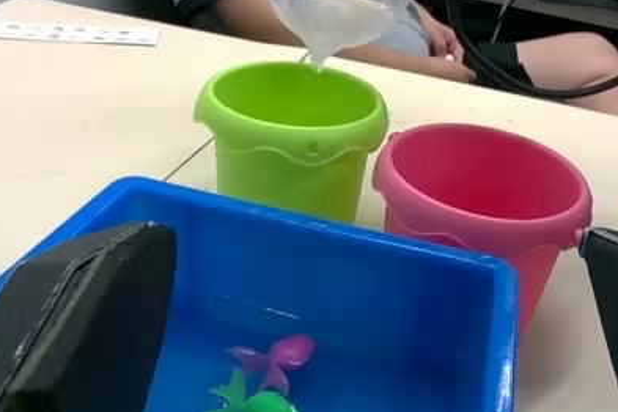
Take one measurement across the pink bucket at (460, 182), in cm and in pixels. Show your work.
Actual size ≈ 10.9 cm
Edges: (394, 135), (558, 253)
Size in the image = √((558 − 394)² + (253 − 135)²) = 202 px
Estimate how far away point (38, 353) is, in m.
0.059
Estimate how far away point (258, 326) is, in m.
0.308
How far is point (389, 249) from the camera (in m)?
0.282
